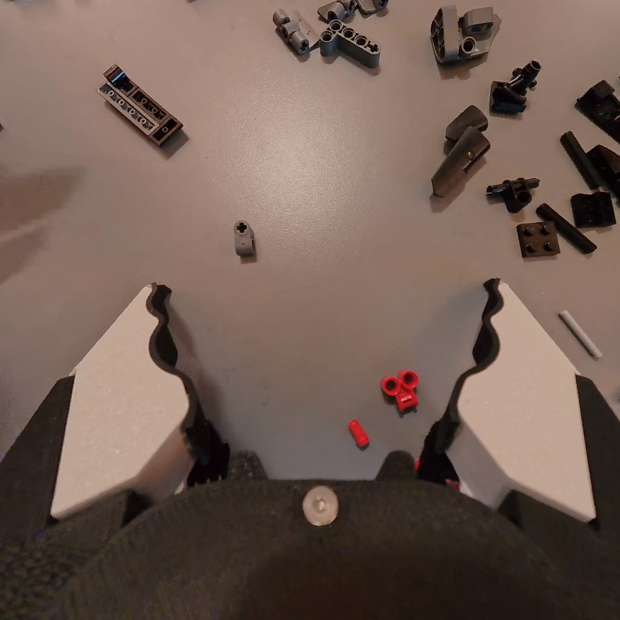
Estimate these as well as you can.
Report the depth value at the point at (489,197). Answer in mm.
141 millimeters
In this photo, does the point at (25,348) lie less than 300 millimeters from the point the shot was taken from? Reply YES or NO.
YES
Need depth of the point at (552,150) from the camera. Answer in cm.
14.1 centimeters
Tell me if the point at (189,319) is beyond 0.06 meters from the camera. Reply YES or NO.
YES
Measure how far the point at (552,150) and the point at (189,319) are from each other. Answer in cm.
19.8 centimeters
